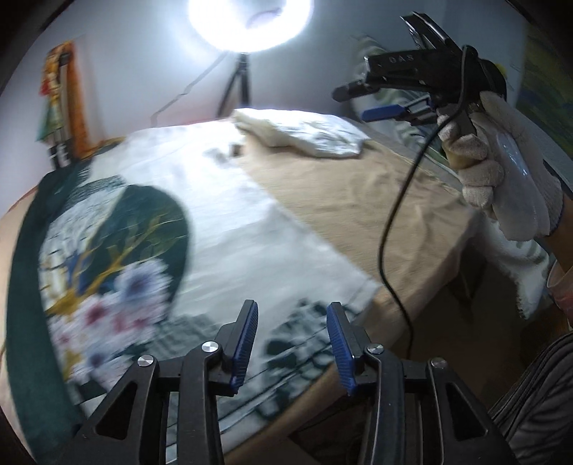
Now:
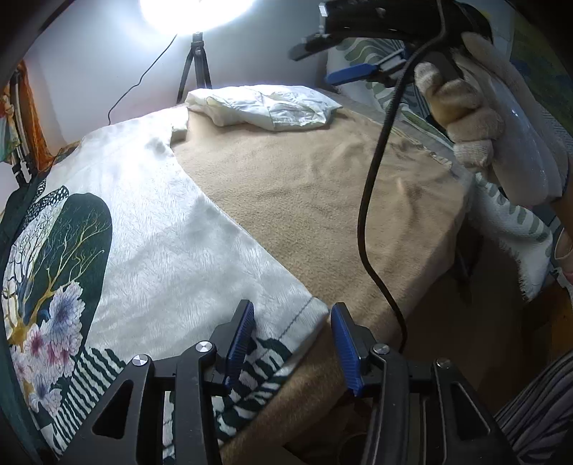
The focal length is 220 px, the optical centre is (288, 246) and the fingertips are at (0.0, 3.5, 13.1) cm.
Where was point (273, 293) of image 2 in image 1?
[340, 276]
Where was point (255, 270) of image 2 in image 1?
[325, 260]
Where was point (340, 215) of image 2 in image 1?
[377, 229]
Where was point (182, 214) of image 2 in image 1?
[259, 215]
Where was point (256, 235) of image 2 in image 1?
[323, 237]
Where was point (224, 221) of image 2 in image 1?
[295, 224]
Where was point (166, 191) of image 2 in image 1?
[238, 195]
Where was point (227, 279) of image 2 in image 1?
[305, 266]
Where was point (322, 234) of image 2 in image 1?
[366, 242]
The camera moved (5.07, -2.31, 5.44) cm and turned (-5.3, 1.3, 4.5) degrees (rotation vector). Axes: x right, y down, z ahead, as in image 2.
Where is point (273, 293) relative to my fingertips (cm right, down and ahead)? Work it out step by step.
In image 1: (340, 276)
Lens distortion: small
Without the rotation = (340, 276) rotated by (5.3, -1.3, -4.5) degrees = (336, 251)
Parallax in x = 336 - 273 = 63 px
Pixels from centre = 336 - 288 = 48 px
Depth = (focal length * move right - pixels from centre * move ahead) / parallax = (220 * 5.07 - 48 * 5.44) / 63 = (1115.4 - 261.12) / 63 = 854.28 / 63 = 13.6 cm
Right of the camera = (x - centre x) * depth / focal length = (273 - 288) * 13.6 / 220 = -0.9 cm
Down from the camera = (y - centre y) * depth / focal length = (293 - 246) * 13.6 / 220 = 2.9 cm
From the fingertips = (right, down, depth) - fingertips = (-0.9, 2.9, 13.6) - (0.0, 3.5, 13.1) = (-0.9, -0.6, 0.5) cm
Between the fingers? maybe
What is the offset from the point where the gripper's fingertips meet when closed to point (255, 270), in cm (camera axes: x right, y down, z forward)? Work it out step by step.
In image 1: (325, 260)
Lens distortion: small
Without the rotation = (325, 260) rotated by (5.3, -1.3, -4.5) degrees = (320, 237)
Parallax in x = 320 - 255 = 65 px
Pixels from centre = 320 - 288 = 32 px
Depth = (focal length * move right - pixels from centre * move ahead) / parallax = (220 * 5.07 - 32 * 5.44) / 65 = (1115.4 - 174.08) / 65 = 941.32 / 65 = 14.5 cm
Right of the camera = (x - centre x) * depth / focal length = (255 - 288) * 14.5 / 220 = -2.2 cm
Down from the camera = (y - centre y) * depth / focal length = (270 - 246) * 14.5 / 220 = 1.6 cm
From the fingertips = (right, down, depth) - fingertips = (-2.2, 1.6, 14.5) - (0.0, 3.5, 13.1) = (-2.2, -1.9, 1.4) cm
Between the fingers? no
